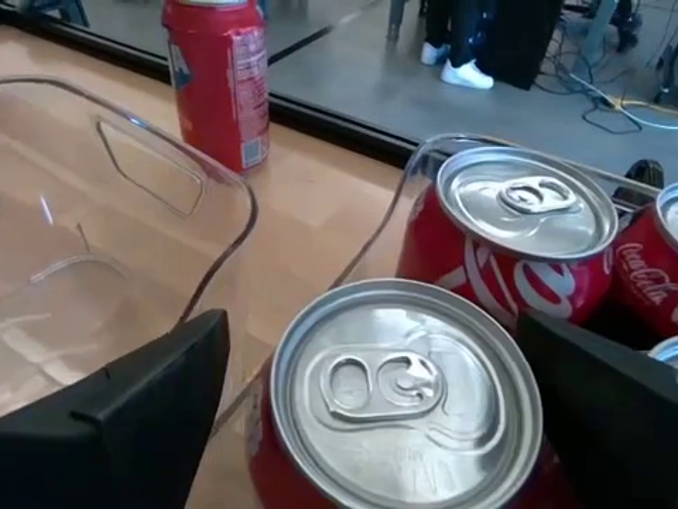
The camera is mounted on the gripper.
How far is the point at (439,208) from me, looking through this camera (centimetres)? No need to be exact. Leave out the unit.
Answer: 14
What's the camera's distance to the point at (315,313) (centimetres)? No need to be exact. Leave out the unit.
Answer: 10
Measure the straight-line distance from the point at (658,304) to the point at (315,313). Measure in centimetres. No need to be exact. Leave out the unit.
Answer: 10
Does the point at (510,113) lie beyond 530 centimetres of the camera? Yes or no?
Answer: No.
